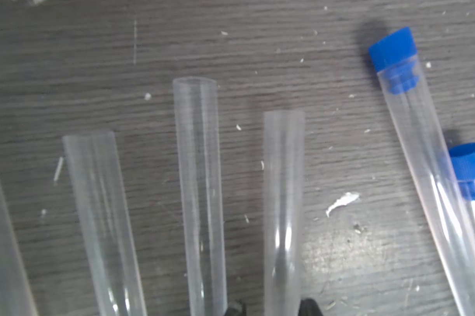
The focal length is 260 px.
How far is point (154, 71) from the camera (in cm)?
9.9
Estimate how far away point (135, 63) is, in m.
0.10
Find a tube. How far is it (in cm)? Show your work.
Location: (91, 151)
Endpoints: (92, 276), (138, 268)
Span in the image = sqrt((138 - 92)^2 + (276 - 268)^2) = 47 px
Actual span ≈ 1.8 cm
Depth = focal length * actual span / span in the image = 260 * 1.8 / 47 = 10.0 cm
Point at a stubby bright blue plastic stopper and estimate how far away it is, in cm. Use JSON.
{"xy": [469, 156], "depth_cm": 10.4}
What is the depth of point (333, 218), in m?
0.11
